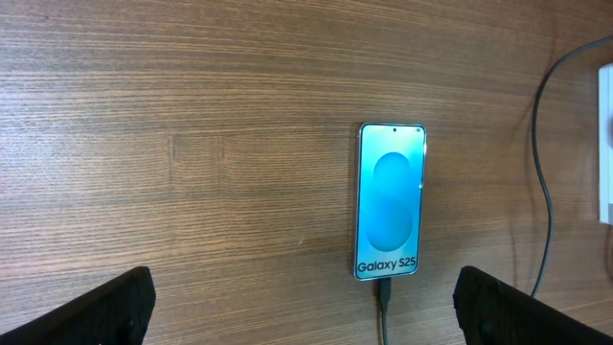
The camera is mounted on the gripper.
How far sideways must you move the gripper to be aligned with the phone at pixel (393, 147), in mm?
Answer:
right: 80 mm
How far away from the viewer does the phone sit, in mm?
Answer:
288 mm
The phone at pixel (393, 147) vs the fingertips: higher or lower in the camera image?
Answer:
higher
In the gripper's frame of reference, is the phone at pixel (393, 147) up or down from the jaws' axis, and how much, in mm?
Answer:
down: 33 mm
